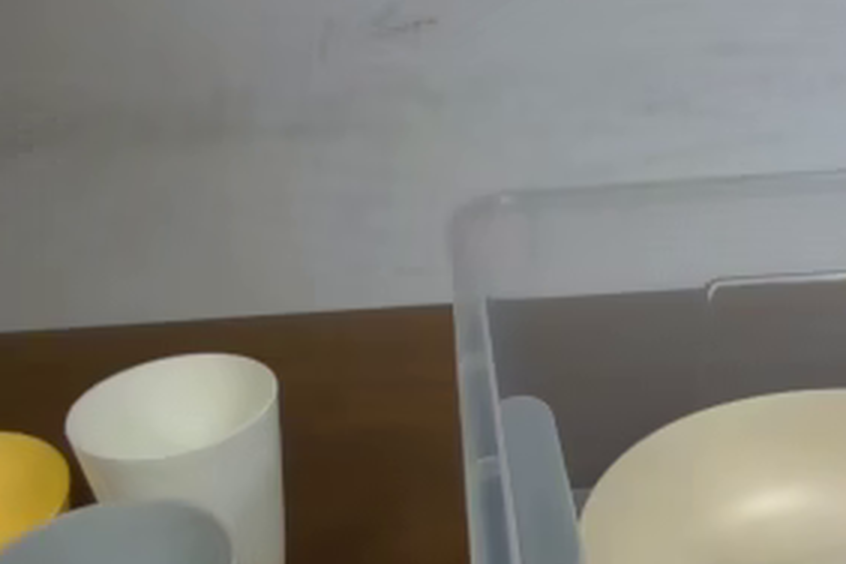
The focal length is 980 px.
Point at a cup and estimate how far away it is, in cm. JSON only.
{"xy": [175, 424], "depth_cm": 37.8}
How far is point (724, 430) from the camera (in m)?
0.36
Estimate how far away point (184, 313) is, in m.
0.64
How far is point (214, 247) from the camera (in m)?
0.62
